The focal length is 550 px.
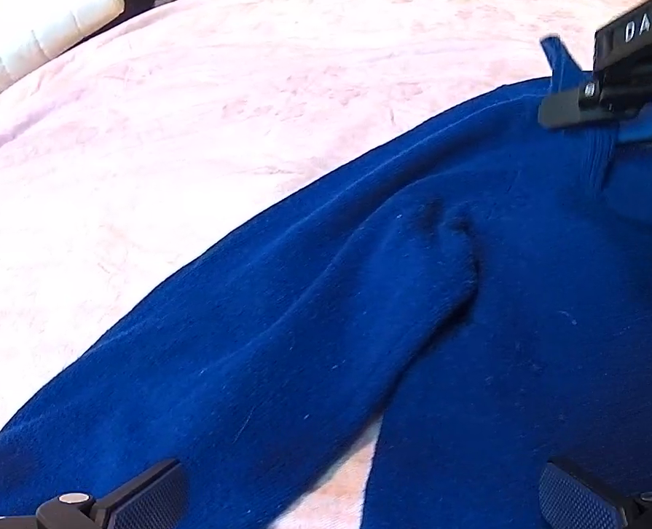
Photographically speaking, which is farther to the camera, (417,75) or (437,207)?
(417,75)

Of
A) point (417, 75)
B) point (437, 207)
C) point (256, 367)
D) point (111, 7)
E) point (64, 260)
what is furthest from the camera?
point (111, 7)

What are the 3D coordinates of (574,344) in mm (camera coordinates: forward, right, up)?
(185, 92, -28)

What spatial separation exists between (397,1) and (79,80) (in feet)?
1.157

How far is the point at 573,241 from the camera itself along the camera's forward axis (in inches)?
8.90

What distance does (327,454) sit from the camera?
0.569ft

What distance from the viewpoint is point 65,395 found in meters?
0.208

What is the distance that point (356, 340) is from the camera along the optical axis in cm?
20.1

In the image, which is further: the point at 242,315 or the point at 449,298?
the point at 242,315

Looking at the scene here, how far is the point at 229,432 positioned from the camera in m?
0.180

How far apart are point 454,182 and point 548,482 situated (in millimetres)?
173

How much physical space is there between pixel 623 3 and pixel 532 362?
0.539 meters

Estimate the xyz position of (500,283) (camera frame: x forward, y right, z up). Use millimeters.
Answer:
(210, 69, -7)

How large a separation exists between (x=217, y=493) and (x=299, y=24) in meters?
0.475

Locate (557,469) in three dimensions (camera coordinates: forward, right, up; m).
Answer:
(0.114, 0.055, -0.048)

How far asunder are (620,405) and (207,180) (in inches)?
9.82

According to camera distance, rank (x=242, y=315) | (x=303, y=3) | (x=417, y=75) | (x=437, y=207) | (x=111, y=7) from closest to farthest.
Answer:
(x=242, y=315), (x=437, y=207), (x=417, y=75), (x=303, y=3), (x=111, y=7)

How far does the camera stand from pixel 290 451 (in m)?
0.176

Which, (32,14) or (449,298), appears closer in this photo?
(449,298)

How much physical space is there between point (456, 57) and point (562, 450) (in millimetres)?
335

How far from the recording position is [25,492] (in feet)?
0.574

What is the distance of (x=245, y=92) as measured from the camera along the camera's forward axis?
0.404 m

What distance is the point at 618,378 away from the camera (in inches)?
6.68
